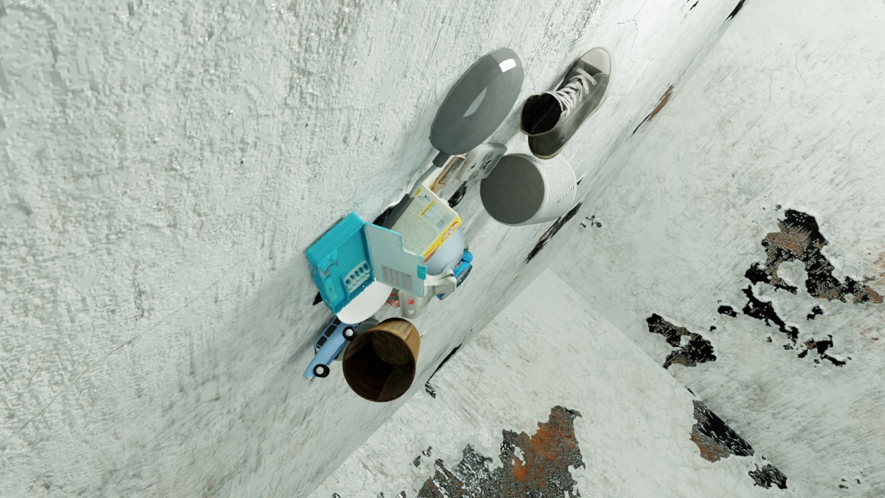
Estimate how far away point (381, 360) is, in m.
1.134
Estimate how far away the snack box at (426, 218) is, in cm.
103.0
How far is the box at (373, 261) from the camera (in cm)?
95.6
